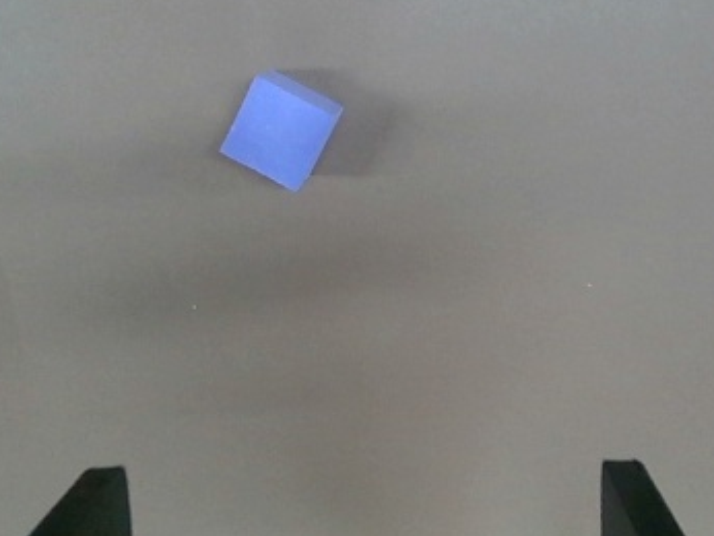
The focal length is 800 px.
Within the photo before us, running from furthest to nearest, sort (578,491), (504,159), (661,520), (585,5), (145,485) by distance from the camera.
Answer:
(145,485), (578,491), (504,159), (585,5), (661,520)

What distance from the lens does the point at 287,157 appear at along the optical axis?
54.7 centimetres

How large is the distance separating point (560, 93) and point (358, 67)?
15.0cm

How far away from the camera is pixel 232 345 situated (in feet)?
2.182

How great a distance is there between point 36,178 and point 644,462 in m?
0.538

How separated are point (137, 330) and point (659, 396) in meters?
0.425

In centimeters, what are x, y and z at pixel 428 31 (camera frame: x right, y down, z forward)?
(5.2, -17.2, 56.5)

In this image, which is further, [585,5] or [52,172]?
[52,172]

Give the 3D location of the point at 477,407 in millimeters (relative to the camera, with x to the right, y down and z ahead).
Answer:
(99, 112, 658)

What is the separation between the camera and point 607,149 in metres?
0.577

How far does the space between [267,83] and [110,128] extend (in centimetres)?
15.3

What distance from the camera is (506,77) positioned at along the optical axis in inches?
22.41

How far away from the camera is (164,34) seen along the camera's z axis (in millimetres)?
588

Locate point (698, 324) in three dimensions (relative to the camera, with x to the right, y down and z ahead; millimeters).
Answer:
(268, 45, 613)

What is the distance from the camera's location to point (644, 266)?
1.979ft

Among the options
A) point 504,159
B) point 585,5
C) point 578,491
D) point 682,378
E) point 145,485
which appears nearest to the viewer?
point 585,5

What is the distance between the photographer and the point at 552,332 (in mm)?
630

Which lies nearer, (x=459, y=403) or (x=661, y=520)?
(x=661, y=520)

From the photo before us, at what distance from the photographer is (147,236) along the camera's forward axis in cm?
64.2

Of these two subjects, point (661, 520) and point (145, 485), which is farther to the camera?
point (145, 485)

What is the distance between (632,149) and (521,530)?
1.105ft

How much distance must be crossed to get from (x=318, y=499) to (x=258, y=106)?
34.8 centimetres

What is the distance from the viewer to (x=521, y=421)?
658mm
